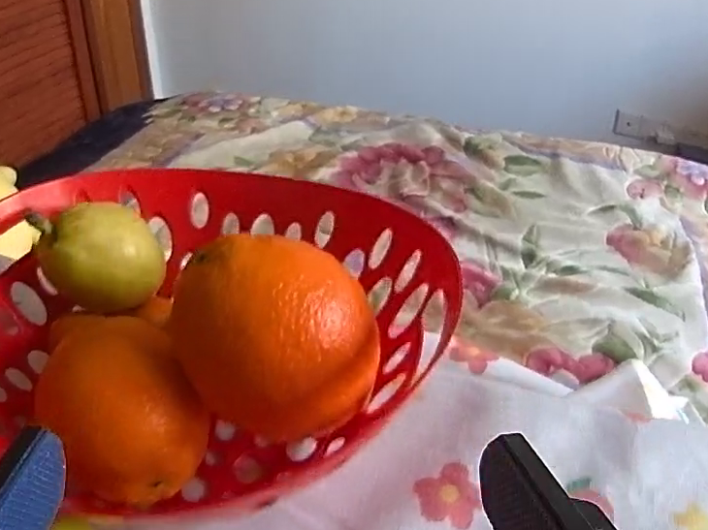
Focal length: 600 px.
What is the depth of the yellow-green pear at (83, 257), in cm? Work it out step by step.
Real span ≈ 6.8 cm
Opposite edges: (36, 259), (167, 256)
Span in pixels = sqrt((167 - 36)^2 + (259 - 256)^2) = 131 px
Depth = focal length * real span / span in pixels = 600 * 6.8 / 131 = 31.1 cm
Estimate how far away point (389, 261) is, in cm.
29.3
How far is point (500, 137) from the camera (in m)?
1.179
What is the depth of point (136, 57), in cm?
226.8
